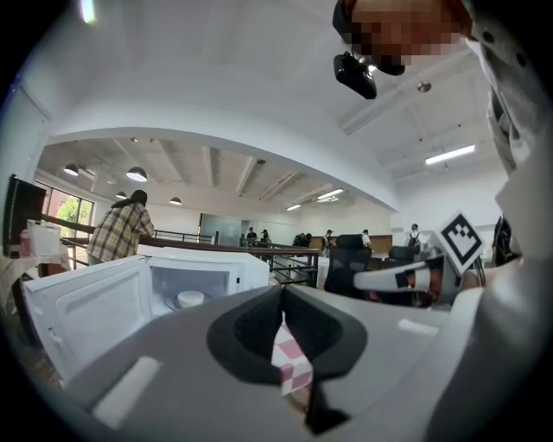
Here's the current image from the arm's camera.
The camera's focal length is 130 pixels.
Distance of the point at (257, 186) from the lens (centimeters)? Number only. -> 651.5
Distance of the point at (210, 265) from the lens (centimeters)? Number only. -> 47.0
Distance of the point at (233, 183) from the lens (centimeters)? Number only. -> 637.3
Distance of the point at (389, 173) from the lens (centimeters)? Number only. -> 361.5
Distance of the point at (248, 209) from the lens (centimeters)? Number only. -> 680.0
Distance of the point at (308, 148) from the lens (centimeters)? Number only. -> 202.5
